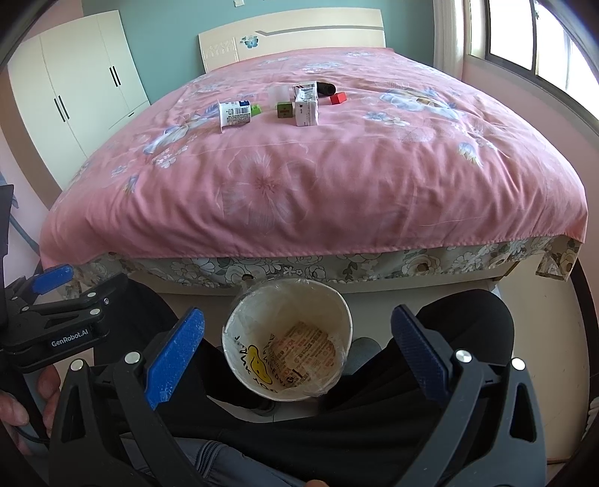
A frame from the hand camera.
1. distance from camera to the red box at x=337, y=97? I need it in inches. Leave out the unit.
16.2
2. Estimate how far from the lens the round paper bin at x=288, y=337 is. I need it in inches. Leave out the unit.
25.2
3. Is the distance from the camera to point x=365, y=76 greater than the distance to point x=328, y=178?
yes
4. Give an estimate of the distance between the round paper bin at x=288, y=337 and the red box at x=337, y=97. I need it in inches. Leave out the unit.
25.1
